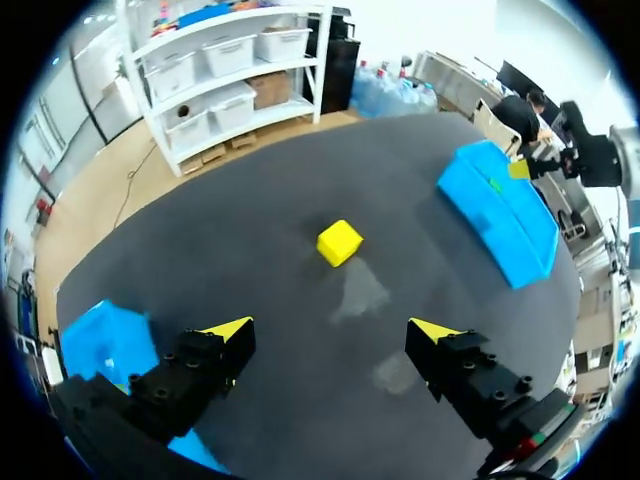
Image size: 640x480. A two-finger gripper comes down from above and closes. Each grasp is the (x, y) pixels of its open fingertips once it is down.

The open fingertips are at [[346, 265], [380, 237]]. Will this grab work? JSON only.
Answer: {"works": false, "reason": "finger_hits_object"}

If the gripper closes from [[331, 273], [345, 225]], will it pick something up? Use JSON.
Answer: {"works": true}

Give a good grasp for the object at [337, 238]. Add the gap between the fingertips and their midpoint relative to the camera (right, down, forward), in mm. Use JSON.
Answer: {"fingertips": [[296, 248], [376, 245]], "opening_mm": 88, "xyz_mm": [8, 3, 227]}

